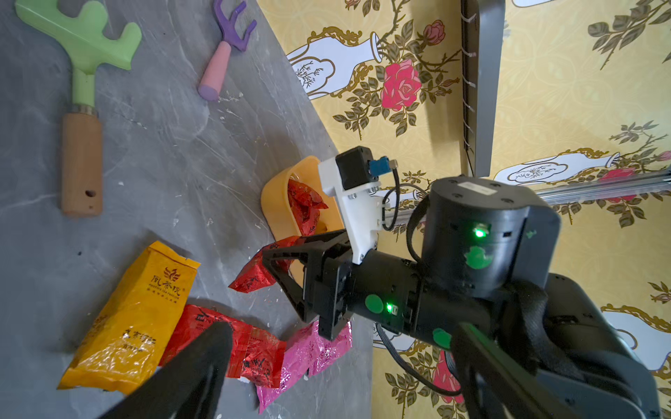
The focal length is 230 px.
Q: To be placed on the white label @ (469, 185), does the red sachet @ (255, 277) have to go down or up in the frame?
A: up
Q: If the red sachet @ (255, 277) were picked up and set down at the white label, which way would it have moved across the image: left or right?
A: right
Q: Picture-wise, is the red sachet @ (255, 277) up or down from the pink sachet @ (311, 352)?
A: up
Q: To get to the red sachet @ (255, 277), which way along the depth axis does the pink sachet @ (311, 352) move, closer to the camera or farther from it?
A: closer
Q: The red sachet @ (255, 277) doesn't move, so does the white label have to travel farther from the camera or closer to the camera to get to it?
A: farther
